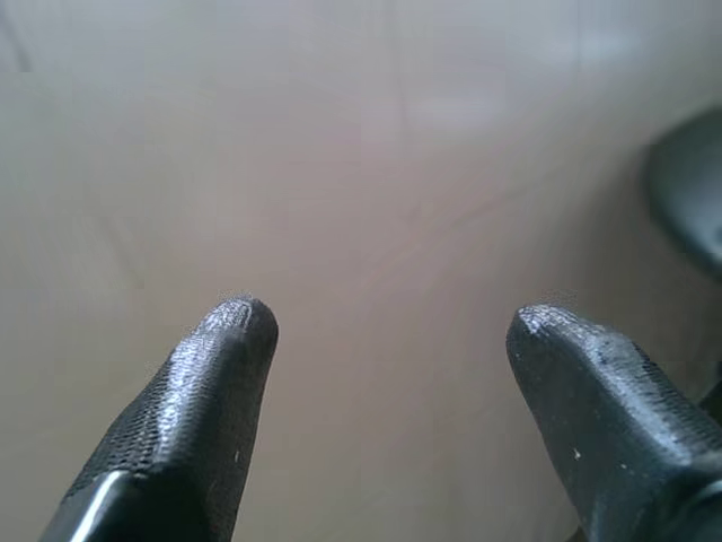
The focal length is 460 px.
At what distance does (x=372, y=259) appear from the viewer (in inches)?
13.98

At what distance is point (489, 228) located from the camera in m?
0.423

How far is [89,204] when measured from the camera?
9.10 inches

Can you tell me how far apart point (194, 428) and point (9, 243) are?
21.8 centimetres

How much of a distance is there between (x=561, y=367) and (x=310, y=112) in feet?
0.780

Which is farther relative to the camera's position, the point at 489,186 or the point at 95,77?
the point at 489,186

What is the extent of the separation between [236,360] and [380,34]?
0.266 m

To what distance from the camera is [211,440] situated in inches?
2.50

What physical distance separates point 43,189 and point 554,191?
423 mm

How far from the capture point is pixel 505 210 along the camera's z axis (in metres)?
0.427

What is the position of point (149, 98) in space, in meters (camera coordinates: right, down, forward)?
(-0.107, -0.086, 0.228)

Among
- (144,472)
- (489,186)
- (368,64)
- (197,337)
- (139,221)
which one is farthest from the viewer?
(489,186)

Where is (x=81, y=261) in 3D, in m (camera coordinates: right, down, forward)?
(-0.148, -0.005, 0.239)

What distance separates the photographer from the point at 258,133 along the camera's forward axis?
266 mm

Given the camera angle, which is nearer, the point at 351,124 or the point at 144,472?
the point at 144,472

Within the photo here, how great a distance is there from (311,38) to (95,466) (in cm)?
25.8

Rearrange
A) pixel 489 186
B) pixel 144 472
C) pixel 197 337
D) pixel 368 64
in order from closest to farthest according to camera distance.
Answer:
pixel 144 472 < pixel 197 337 < pixel 368 64 < pixel 489 186

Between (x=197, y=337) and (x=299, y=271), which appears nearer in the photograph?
(x=197, y=337)

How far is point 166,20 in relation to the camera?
21.9 cm

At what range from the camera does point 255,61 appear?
249 mm

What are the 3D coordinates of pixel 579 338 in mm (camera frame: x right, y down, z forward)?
(37, 12, 79)

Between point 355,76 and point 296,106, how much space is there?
0.045 metres

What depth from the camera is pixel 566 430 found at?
3.12 inches
